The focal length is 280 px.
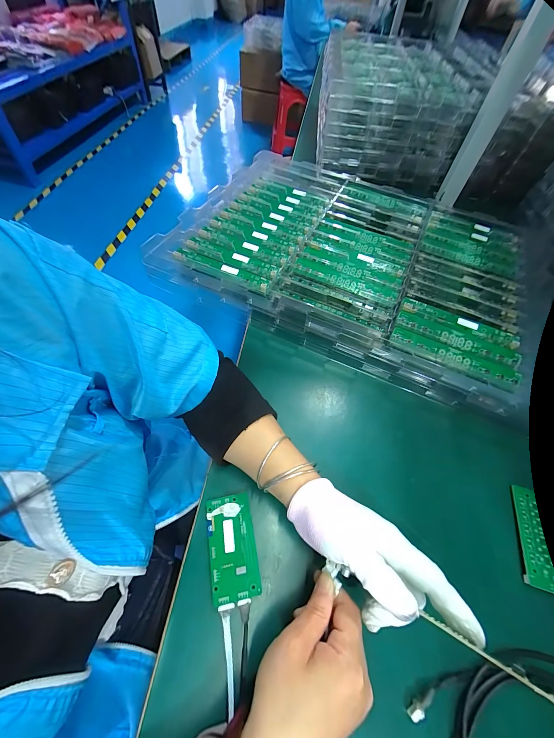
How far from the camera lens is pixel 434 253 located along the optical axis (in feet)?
1.733

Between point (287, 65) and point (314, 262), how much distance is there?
2513 millimetres

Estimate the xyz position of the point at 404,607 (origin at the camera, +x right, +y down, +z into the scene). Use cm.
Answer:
(8.8, 16.5, 19.5)

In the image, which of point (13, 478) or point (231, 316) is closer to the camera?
point (13, 478)

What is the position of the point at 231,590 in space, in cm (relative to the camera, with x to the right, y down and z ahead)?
(-4.4, 21.8, 27.6)

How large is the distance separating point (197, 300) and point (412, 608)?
47.6 cm

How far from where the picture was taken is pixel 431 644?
268 millimetres

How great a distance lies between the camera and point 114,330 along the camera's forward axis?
0.772ft

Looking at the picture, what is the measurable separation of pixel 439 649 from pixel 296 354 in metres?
0.364

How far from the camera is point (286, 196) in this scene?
60.6 cm

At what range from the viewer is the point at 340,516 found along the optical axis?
248 mm

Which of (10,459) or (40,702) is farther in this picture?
(40,702)

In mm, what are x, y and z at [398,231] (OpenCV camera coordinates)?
(241, -273, 559)

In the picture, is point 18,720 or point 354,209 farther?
point 354,209

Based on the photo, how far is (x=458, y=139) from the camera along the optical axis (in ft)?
2.135

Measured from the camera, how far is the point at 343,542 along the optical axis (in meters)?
0.231

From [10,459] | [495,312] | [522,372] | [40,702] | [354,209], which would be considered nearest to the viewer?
[10,459]

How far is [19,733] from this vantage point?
0.536ft

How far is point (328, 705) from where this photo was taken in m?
0.184

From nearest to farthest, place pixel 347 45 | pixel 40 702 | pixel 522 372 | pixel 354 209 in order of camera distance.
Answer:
pixel 40 702 → pixel 522 372 → pixel 354 209 → pixel 347 45

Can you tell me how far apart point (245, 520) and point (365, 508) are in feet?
0.445

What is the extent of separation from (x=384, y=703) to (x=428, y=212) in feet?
2.431

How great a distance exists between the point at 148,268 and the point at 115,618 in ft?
1.587
